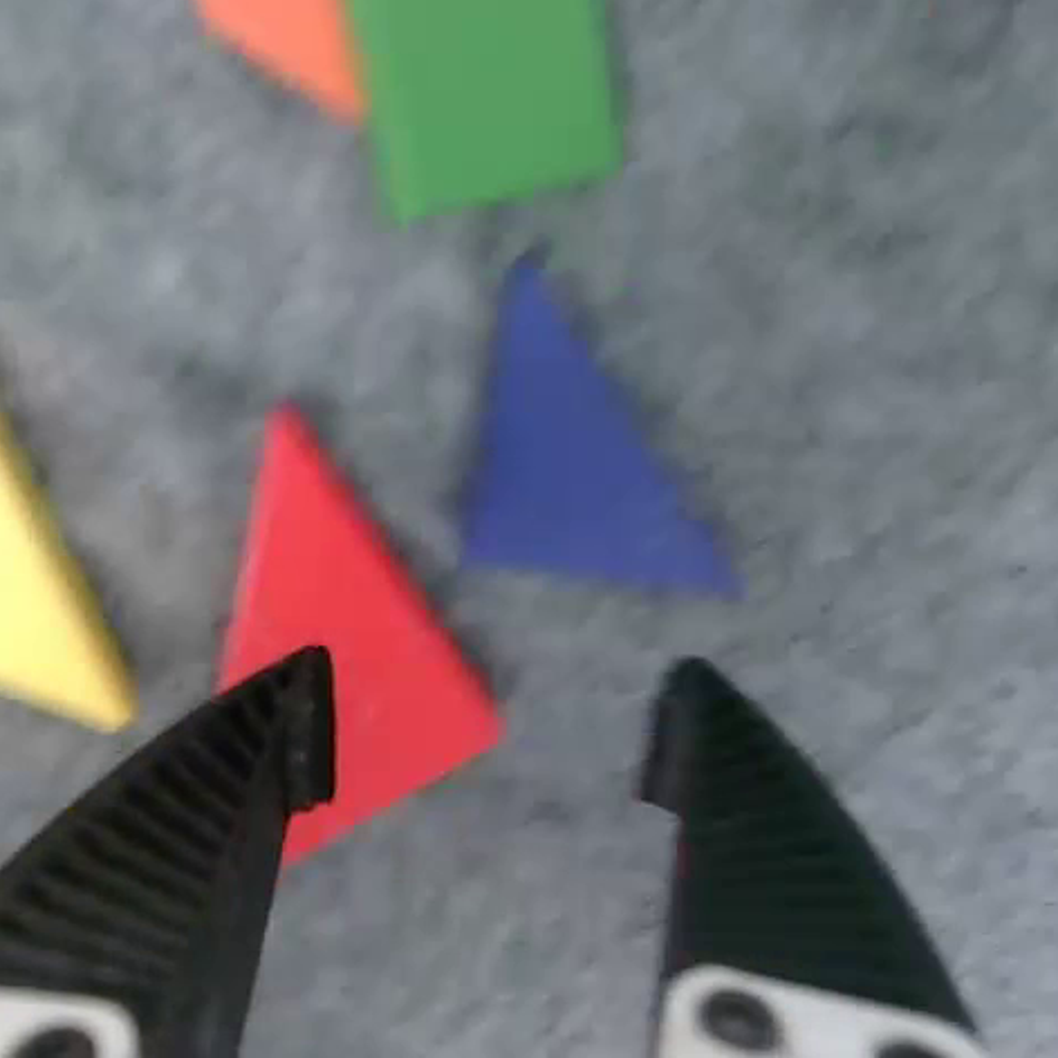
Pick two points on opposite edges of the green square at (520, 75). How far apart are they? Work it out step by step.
True size ≈ 3.4 cm
Endpoints: (370, 102), (609, 60)
Apparent size = √((609 − 370)² + (102 − 60)²) = 243 px
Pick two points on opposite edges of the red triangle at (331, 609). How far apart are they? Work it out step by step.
True size ≈ 3.4 cm
Endpoints: (221, 673), (402, 569)
Apparent size = √((402 − 221)² + (673 − 569)²) = 209 px
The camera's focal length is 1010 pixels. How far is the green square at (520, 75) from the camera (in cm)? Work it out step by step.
Depth = focal length × true size / apparent size = 1010 × 3.4 / 243 = 14.1 cm
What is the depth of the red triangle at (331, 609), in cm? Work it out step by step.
Depth = focal length × true size / apparent size = 1010 × 3.4 / 209 = 16.4 cm
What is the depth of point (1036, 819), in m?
0.20
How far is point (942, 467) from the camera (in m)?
0.17
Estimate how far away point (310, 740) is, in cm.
11.4
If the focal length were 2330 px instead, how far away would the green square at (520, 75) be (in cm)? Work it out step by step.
Depth = focal length × true size / apparent size = 2330 × 3.4 / 243 = 32.6 cm
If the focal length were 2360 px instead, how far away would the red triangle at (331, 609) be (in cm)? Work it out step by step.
Depth = focal length × true size / apparent size = 2360 × 3.4 / 209 = 38.4 cm
